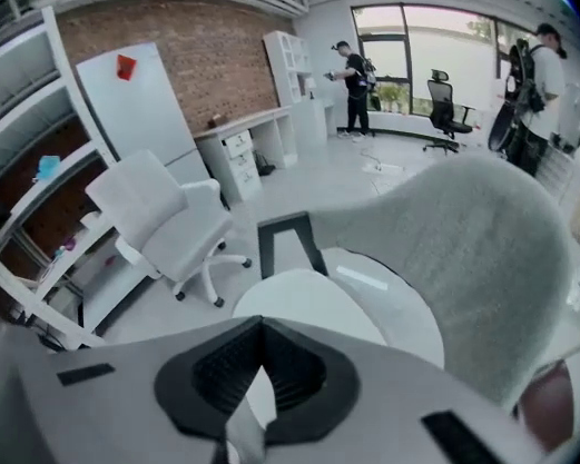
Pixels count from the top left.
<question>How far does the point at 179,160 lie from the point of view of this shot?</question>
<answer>approx. 0.95 m</answer>
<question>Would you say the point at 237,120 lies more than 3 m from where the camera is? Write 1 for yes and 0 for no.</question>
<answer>0</answer>
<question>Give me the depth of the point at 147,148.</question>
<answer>approx. 0.74 m</answer>
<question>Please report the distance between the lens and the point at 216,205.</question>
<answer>approx. 0.90 m</answer>
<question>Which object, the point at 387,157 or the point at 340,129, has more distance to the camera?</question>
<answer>the point at 340,129</answer>
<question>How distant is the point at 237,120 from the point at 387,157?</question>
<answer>approx. 1.85 m</answer>
